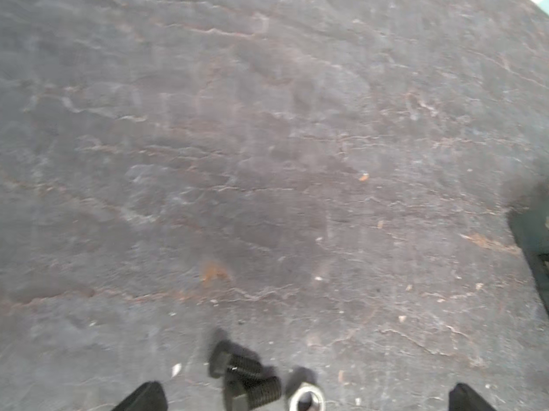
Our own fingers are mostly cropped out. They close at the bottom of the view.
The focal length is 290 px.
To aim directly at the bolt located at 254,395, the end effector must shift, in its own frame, down.
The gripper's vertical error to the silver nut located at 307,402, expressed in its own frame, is 9.5 cm down.
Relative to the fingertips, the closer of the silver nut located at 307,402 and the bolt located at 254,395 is the bolt.
